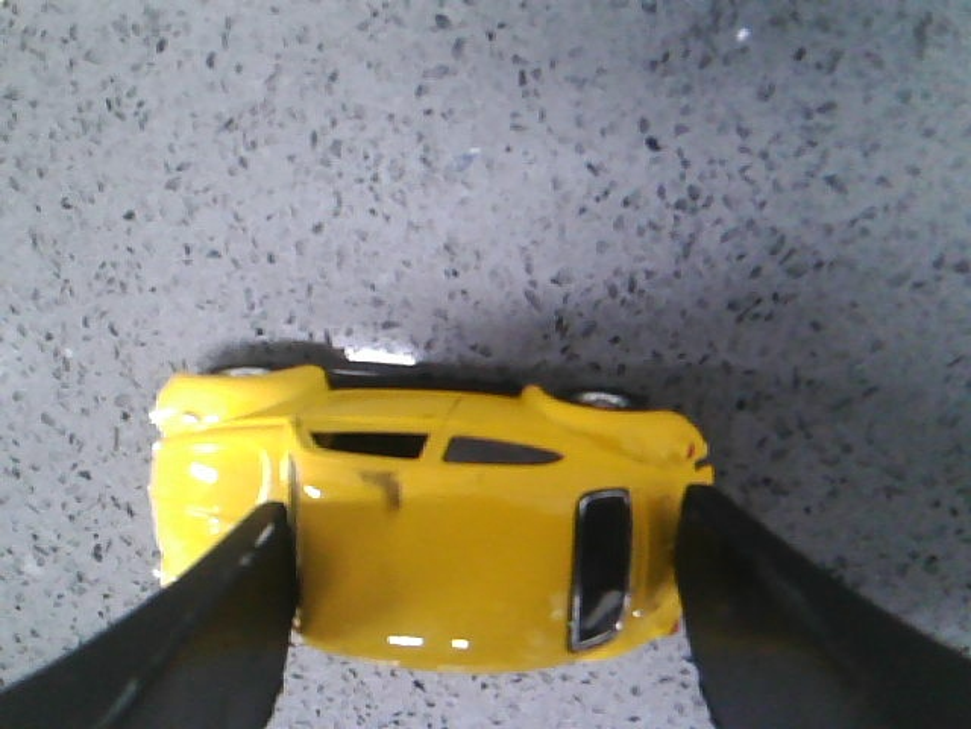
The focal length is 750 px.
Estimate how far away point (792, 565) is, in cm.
8.8
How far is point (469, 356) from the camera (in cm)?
14.7
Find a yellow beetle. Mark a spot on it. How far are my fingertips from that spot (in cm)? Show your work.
Where the fingertips would meet: pixel (500, 552), depth ≈ 11.7 cm
Yellow beetle: pixel (483, 532), depth ≈ 10.7 cm
Ahead = object depth - fingertip depth = 10.7 - 11.7 = -1.0 cm
Right of the fingertips ≈ -0.3 cm
Down from the fingertips ≈ -0.5 cm
Straight-line distance = √(ahead² + right² + down²) = √((-1.0)² + (-0.3)² + (-0.5)²) = 1.2 cm
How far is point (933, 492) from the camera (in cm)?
13.8
